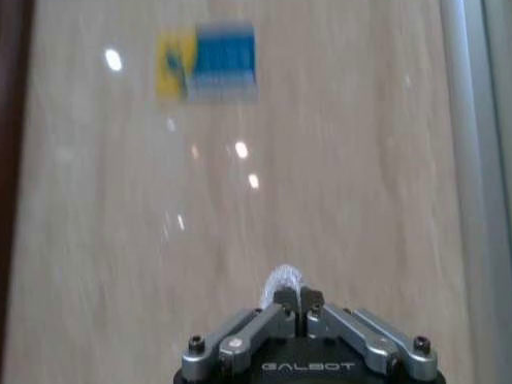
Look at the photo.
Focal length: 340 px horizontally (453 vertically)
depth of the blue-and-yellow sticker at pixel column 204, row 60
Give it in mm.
About 387 mm from the camera.
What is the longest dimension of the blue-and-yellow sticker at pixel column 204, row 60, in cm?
I make the blue-and-yellow sticker at pixel column 204, row 60 about 11.4 cm.
